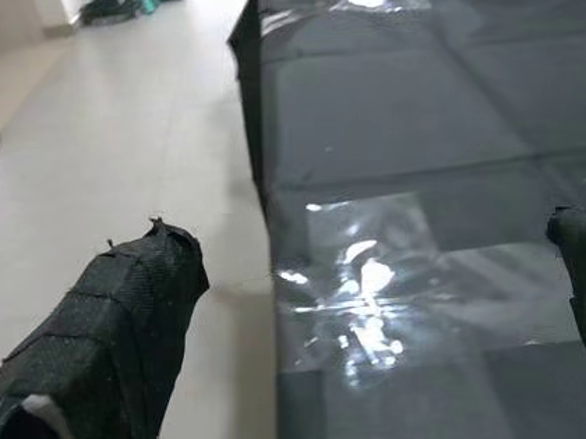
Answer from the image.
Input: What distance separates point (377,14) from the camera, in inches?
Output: around 21.6 inches
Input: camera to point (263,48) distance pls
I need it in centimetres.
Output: around 52.1 centimetres
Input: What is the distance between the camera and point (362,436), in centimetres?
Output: around 18.2 centimetres
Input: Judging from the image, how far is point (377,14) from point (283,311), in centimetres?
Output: around 40.5 centimetres
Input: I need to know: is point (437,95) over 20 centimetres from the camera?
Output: yep
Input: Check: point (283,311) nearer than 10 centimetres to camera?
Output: nope
